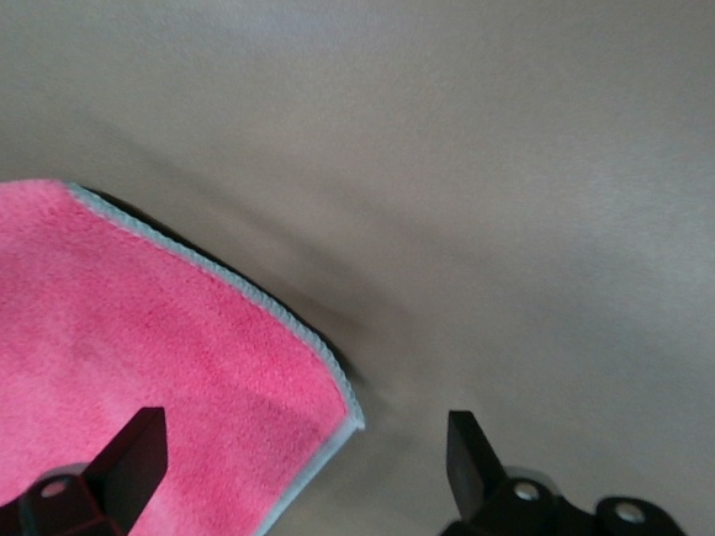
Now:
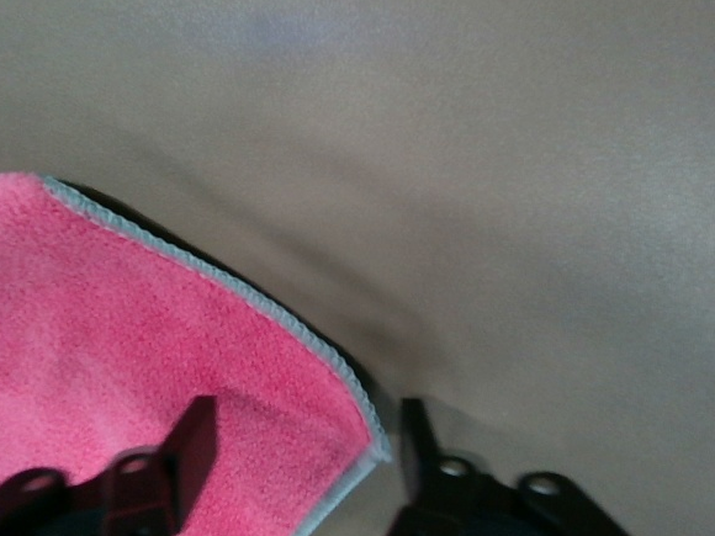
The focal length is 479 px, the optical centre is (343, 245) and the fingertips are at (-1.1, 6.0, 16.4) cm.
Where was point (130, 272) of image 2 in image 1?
[140, 267]
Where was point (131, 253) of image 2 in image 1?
[143, 250]
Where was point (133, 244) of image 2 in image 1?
[145, 243]
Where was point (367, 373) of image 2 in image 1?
[345, 355]
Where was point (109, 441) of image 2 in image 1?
[115, 418]
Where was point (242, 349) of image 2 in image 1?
[236, 335]
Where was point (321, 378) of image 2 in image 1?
[305, 361]
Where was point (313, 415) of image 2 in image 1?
[297, 393]
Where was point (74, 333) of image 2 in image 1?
[88, 320]
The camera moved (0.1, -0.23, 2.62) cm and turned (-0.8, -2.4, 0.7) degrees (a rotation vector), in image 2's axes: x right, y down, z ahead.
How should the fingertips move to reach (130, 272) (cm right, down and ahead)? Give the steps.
In image 1: (140, 267)
Lens distortion: small
Without the rotation = (140, 267) rotated by (0.8, 2.4, -0.7) degrees = (164, 262)
Disparity in x = 164 - 130 = 34 px
Pixels from centre = 164 - 343 = -179 px
Depth = (focal length * move right - pixels from centre * move ahead) / disparity = (479 * 0.1 - (-179) * 2.62) / 34 = (47.9 - (-468.98)) / 34 = 516.88 / 34 = 15.2 cm
Right of the camera = (x - centre x) * depth / focal length = (130 - 343) * 15.2 / 479 = -6.8 cm
Down from the camera = (y - centre y) * depth / focal length = (272 - 245) * 15.2 / 479 = 0.9 cm
Offset = (right, down, depth) - fingertips = (-6.8, 0.9, 15.2) - (-1.1, 6.0, 16.4) = (-5.7, -5.1, -1.2) cm
If I closed now, would that point be between the fingertips? no
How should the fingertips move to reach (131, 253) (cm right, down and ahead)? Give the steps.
In image 1: (143, 250)
Lens distortion: small
Without the rotation = (143, 250) rotated by (0.8, 2.4, -0.7) degrees = (166, 246)
Disparity in x = 166 - 131 = 35 px
Pixels from centre = 166 - 343 = -177 px
Depth = (focal length * move right - pixels from centre * move ahead) / disparity = (479 * 0.1 - (-177) * 2.62) / 35 = (47.9 - (-463.74)) / 35 = 511.64 / 35 = 14.6 cm
Right of the camera = (x - centre x) * depth / focal length = (131 - 343) * 14.6 / 479 = -6.5 cm
Down from the camera = (y - centre y) * depth / focal length = (253 - 245) * 14.6 / 479 = 0.2 cm
Offset = (right, down, depth) - fingertips = (-6.5, 0.2, 14.6) - (-1.1, 6.0, 16.4) = (-5.4, -5.8, -1.8) cm
If I closed now, would that point be between the fingertips? no
